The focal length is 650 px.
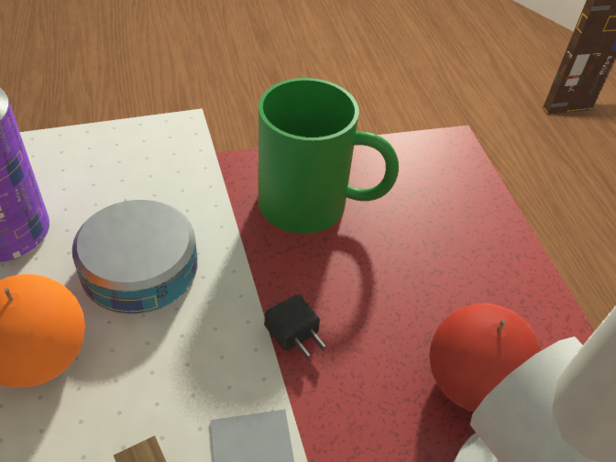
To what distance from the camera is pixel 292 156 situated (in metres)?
0.462

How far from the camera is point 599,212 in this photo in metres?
1.897

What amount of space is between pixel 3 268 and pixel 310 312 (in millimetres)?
229

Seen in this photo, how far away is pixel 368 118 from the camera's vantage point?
6.962ft

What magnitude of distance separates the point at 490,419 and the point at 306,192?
23.1 centimetres

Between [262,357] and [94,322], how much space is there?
120 mm

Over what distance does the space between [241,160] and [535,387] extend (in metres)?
0.348

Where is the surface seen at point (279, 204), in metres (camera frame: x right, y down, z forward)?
(-0.022, -0.020, 0.504)

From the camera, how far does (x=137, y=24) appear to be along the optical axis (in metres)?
2.410

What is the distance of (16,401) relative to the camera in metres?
0.411

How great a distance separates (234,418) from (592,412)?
0.221 meters

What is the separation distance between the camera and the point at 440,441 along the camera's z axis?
412mm

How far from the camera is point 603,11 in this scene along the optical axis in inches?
75.58

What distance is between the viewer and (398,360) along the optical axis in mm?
449

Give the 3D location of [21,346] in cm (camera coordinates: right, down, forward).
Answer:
(-16.5, 6.6, 37.7)

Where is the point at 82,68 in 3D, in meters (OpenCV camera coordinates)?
(-0.763, -0.550, 2.210)

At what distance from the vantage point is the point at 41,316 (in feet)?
1.261
